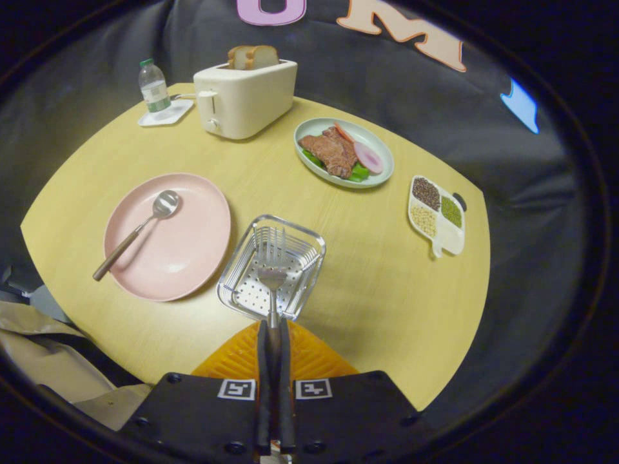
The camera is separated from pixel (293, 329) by 4.8 inches.
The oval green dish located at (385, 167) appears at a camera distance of 15.0 inches.
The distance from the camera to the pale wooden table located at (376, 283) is 11.6 inches.
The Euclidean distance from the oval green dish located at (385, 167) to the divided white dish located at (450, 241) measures 8.0 inches.
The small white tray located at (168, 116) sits 14.4 inches from the camera.
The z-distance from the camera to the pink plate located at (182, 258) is 9.9 inches.
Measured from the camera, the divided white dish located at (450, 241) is 13.2 inches away.
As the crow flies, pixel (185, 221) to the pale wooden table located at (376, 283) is 11.9 inches.
